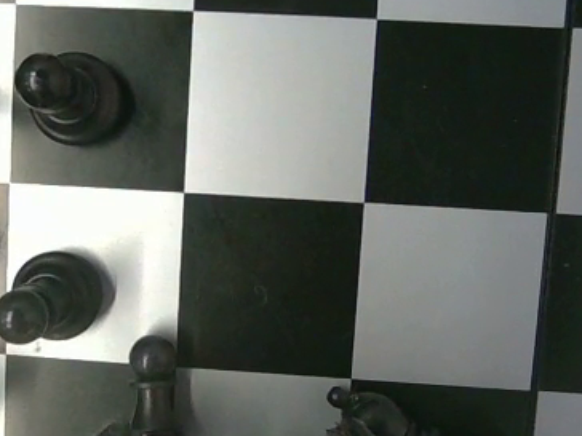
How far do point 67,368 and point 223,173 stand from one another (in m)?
0.045

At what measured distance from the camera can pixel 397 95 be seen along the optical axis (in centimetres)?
11.1

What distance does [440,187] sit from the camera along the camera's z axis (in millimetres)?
112

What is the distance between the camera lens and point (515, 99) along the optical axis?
4.39 inches

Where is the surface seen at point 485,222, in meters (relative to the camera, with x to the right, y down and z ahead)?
(0.033, 0.001, 0.113)

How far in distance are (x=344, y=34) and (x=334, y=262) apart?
0.039 meters

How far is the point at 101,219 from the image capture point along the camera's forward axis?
10.9cm

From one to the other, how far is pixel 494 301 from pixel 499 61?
4.1cm

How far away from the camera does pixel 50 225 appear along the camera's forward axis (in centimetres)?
10.9

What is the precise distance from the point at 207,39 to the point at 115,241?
39 millimetres

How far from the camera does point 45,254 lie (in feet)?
0.342

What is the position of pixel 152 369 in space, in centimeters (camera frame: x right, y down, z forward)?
(-2.4, 2.6, 10.7)

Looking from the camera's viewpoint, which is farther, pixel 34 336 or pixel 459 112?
pixel 459 112

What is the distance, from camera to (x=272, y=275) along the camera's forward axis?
0.111m

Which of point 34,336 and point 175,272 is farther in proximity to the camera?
point 175,272

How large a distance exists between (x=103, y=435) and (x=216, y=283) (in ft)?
0.127

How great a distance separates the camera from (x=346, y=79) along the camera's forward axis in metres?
0.110

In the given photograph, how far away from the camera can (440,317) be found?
4.45 inches

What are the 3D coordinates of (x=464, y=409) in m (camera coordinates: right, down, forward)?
(0.031, 0.034, 0.114)

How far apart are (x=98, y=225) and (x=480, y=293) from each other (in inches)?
2.69
